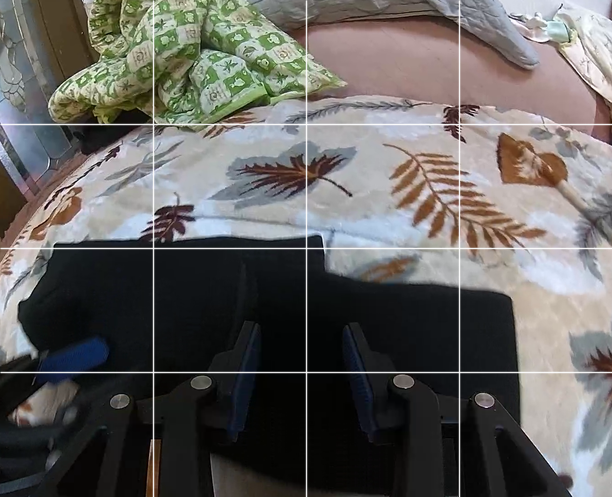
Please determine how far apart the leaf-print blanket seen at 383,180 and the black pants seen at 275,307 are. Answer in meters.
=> 0.179 m.
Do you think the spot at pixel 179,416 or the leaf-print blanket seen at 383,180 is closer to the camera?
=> The spot at pixel 179,416.
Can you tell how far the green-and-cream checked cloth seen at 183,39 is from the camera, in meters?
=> 0.336 m.
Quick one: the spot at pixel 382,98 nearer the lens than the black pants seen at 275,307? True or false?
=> False.
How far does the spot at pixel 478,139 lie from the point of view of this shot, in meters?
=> 0.305 m.
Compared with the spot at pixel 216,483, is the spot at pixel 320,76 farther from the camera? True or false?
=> True.
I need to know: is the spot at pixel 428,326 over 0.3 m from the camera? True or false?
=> False.
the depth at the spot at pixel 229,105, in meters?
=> 0.401 m.
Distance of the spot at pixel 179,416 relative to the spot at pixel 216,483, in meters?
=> 0.099 m.
